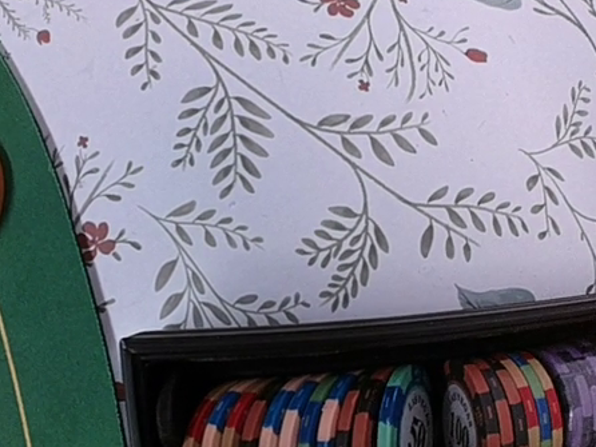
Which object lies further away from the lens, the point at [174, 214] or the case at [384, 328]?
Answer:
point at [174, 214]
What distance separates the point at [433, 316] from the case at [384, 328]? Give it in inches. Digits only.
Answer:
0.5
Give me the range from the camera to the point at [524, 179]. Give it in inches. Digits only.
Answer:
5.6
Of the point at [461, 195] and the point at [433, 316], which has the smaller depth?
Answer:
point at [433, 316]
